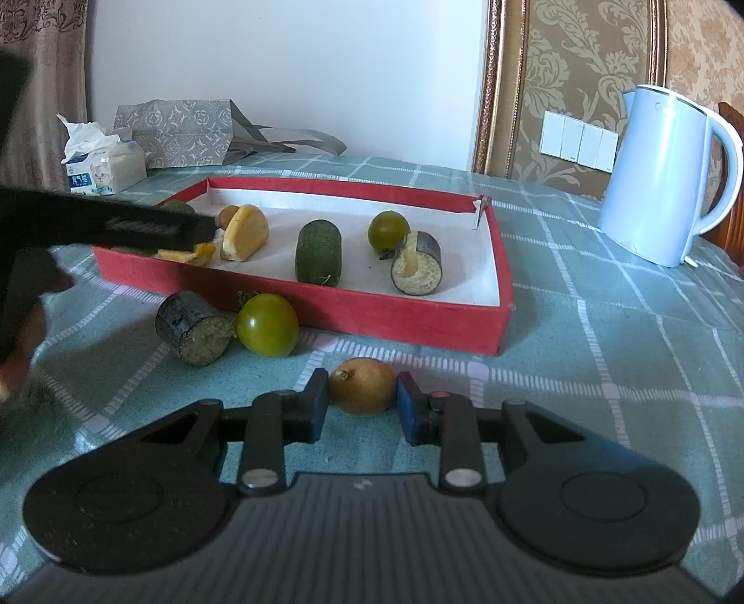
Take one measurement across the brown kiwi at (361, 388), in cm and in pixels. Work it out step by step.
Actual size ~ 2.4 cm
Opposite edges: (360, 415), (364, 357)
Size in pixels = sqrt((364 - 360)**2 + (415 - 357)**2) = 58 px
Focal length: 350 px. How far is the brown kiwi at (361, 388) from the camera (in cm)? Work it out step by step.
Depth = focal length * actual size / size in pixels = 350 * 2.4 / 58 = 14.5 cm
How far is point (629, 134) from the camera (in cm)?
33.1
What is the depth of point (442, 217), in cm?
33.9
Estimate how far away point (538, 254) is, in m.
0.317
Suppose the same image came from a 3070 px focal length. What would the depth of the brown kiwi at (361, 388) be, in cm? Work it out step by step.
Depth = focal length * actual size / size in pixels = 3070 * 2.4 / 58 = 127.0 cm
